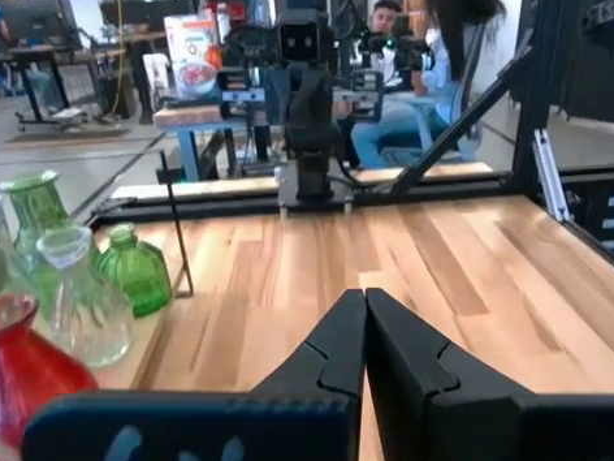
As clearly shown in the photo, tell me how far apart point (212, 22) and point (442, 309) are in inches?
67.47

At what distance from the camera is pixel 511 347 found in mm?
398

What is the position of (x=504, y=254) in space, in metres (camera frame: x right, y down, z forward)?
(0.265, 0.032, 0.551)

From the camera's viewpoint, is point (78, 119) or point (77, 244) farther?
point (78, 119)

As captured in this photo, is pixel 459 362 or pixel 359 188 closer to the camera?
pixel 459 362

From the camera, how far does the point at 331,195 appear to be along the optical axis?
2.372ft

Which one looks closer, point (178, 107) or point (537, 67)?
point (537, 67)

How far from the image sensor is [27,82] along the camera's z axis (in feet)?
15.33

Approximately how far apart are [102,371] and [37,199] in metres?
0.17

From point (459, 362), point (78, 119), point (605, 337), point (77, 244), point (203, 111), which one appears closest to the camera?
point (459, 362)

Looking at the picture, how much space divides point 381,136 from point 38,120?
4745 millimetres

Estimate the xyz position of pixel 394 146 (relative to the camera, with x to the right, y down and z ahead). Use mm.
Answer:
(408, -388, 1935)

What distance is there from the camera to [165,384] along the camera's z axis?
396mm

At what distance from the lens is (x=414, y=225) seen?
0.65 meters

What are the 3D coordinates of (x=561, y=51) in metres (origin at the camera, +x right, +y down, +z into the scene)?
(0.384, -0.270, 0.613)

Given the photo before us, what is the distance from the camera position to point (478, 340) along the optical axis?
16.14 inches

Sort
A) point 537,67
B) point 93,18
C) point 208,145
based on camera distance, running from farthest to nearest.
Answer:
point 93,18, point 208,145, point 537,67

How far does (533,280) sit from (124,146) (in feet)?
15.20

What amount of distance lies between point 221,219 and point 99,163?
148.31 inches

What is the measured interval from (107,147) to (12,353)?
4.71m

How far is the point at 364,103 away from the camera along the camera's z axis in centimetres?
49.0

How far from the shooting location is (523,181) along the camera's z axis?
2.319 ft

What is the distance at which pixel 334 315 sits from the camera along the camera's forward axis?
8.6 cm
